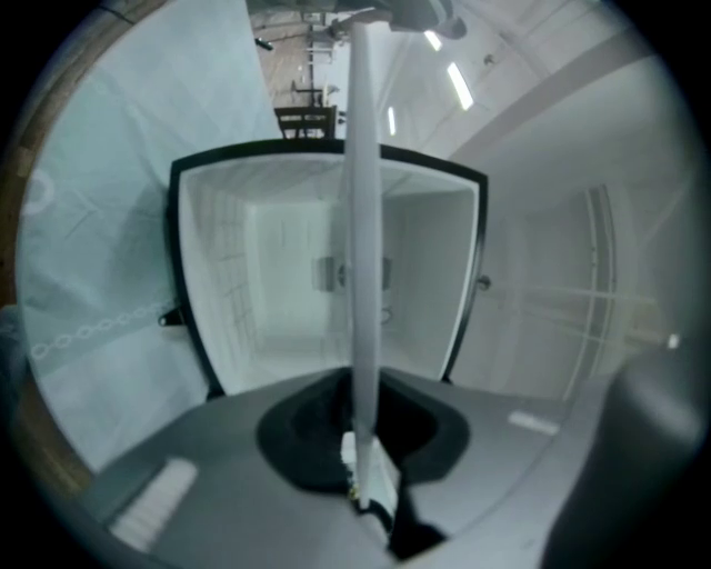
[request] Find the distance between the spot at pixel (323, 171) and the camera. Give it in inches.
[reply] 7.3 in
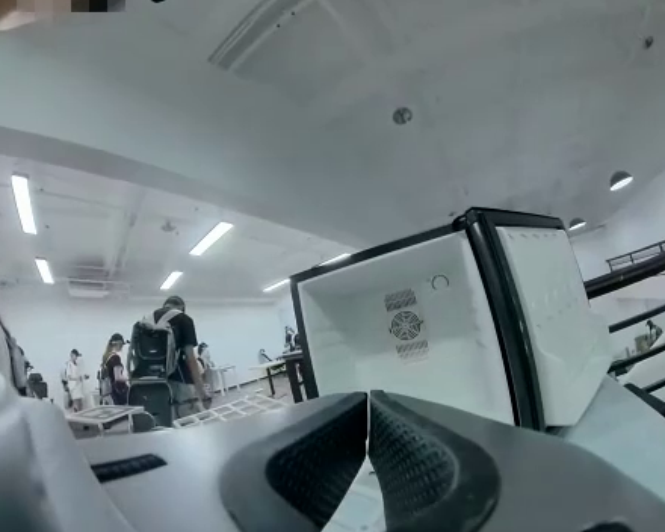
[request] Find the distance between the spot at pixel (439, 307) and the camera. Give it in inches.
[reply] 21.5 in
